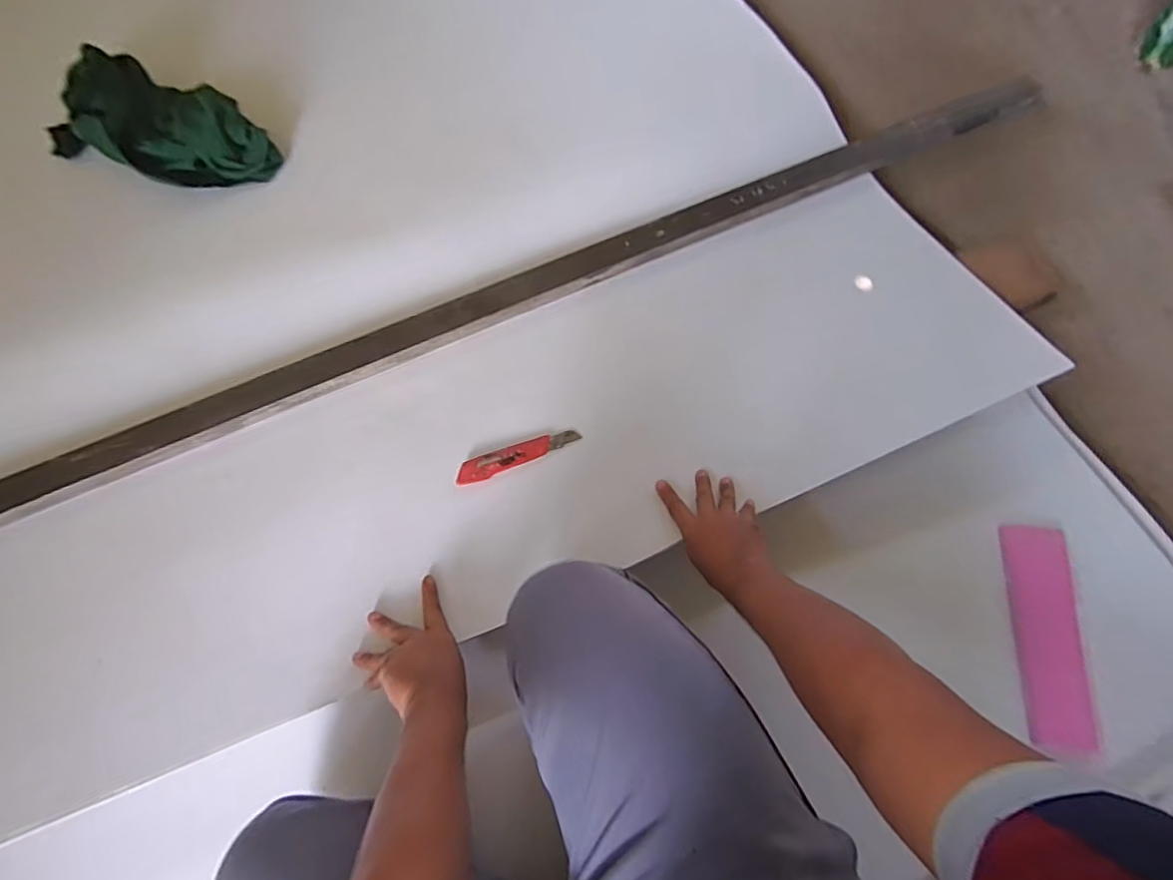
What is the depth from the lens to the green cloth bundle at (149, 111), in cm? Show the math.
Edge pixels: (61, 97), (283, 155)
True size across the line of sight: about 37.0 cm
Size in the image = sqrt((283 - 61)^2 + (155 - 97)^2) = 229 px
Focal length: about 600 px
Distance from the camera = focal length * true size / size in the image = 600 * 37.0 / 229 = 96.9 cm
